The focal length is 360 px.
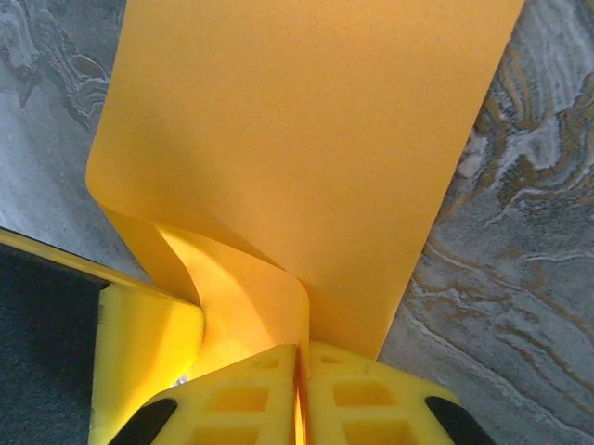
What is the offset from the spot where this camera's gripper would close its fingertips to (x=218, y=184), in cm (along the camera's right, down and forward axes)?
(-2.2, -4.6, 0.4)

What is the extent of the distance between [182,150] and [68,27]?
0.065 metres

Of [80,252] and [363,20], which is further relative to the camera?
[80,252]

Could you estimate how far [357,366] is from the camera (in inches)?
2.96

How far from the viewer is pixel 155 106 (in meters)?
0.103

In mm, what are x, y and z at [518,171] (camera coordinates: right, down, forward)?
(41, -10, 67)

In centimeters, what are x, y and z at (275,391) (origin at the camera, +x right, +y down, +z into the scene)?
(-0.4, 3.1, 6.6)

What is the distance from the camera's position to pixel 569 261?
0.066 metres

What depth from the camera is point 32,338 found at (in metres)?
0.066

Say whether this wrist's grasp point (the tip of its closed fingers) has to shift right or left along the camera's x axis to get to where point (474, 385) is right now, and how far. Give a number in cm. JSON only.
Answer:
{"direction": "right", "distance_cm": 3.6}

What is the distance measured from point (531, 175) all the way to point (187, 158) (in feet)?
0.270

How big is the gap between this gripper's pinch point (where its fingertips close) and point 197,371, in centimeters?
3.8

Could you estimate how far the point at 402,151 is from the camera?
7.5cm

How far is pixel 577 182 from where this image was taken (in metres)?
0.063

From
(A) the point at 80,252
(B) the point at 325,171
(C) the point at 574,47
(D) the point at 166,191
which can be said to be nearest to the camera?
(C) the point at 574,47

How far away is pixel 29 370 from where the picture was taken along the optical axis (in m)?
0.066

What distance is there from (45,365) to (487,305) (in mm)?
87

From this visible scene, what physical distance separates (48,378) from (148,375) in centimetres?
2.2

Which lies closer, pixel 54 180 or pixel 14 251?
pixel 14 251

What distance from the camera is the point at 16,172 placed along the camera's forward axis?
0.479ft

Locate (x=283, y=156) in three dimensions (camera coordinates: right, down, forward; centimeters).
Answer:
(-0.4, -1.6, 8.8)

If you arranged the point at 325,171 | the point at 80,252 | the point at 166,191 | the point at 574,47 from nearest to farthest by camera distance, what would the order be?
the point at 574,47 → the point at 325,171 → the point at 166,191 → the point at 80,252

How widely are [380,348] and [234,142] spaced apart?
0.204 ft

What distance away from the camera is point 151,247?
111mm

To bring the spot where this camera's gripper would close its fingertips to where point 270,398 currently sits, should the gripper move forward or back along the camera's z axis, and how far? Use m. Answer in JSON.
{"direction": "back", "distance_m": 0.029}

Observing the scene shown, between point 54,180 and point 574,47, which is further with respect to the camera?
point 54,180
